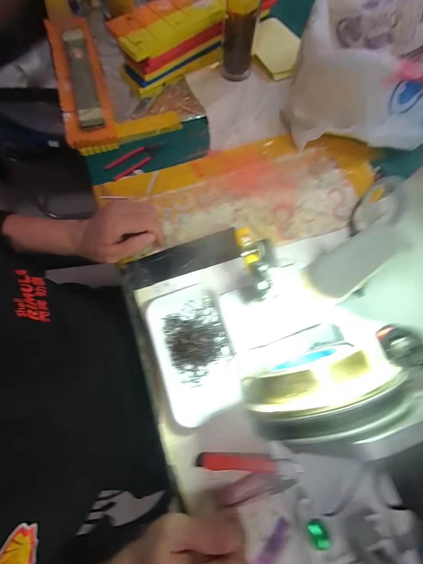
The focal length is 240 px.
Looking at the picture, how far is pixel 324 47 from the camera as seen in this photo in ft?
1.11

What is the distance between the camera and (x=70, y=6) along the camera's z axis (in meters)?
0.55

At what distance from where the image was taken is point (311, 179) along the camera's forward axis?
43.4cm

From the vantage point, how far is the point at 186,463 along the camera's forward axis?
0.989ft

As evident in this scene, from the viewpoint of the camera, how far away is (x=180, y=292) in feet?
1.18

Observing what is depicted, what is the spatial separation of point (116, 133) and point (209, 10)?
296 millimetres

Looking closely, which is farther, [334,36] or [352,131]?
[334,36]

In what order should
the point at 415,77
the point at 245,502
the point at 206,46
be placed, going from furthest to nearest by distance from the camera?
the point at 206,46
the point at 415,77
the point at 245,502

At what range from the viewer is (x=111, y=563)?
0.27m

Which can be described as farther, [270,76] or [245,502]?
[270,76]

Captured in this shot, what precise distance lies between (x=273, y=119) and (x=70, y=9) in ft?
1.79

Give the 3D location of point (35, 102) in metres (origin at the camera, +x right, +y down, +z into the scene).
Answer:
(-0.524, -0.534, 0.707)

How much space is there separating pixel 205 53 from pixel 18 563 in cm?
79.7

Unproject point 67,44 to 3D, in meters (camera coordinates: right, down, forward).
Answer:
(-0.282, -0.466, 0.467)

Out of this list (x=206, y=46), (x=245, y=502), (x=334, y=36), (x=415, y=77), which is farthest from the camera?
(x=206, y=46)

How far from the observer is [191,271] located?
1.223 feet

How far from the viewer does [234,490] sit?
0.942ft

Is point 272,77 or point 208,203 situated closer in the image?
point 208,203

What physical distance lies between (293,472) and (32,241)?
1.524 ft

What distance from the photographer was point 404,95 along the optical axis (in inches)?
14.38

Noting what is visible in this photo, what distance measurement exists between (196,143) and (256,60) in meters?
0.24

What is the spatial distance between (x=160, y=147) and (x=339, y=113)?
1.022 feet

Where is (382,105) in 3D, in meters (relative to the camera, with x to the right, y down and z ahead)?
(0.264, -0.273, 0.368)
